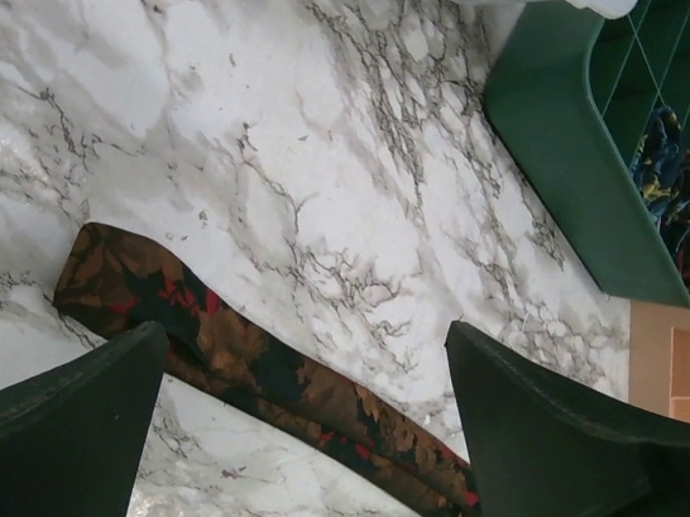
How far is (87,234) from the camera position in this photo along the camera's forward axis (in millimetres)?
207

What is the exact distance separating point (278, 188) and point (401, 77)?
0.12m

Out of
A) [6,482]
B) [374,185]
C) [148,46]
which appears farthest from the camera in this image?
[374,185]

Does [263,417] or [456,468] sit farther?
[456,468]

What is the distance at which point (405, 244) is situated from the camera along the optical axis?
0.34 m

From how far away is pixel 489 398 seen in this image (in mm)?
113

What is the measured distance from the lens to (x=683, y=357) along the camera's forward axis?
54.3 cm

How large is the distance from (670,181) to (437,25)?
0.24 meters

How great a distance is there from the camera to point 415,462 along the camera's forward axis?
335 millimetres

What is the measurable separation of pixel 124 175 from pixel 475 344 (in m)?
0.18

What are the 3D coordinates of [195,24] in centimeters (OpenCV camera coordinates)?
(-7.3, -11.4, 24.1)

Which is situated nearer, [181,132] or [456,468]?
[181,132]

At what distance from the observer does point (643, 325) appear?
0.55 meters

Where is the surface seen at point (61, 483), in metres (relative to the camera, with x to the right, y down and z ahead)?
(-0.053, 0.042, 0.089)

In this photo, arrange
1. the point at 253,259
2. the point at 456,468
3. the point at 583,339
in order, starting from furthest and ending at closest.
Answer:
the point at 583,339
the point at 456,468
the point at 253,259

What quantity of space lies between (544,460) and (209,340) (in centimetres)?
17.9

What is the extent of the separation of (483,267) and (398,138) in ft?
0.42

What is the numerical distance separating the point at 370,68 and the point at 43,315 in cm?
22.9

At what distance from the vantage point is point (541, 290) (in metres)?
0.45

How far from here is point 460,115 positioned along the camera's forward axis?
367 mm

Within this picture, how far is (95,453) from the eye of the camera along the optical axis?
0.10 m

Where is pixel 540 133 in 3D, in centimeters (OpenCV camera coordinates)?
(14.1, -9.0, 36.3)

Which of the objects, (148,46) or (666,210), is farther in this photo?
(666,210)
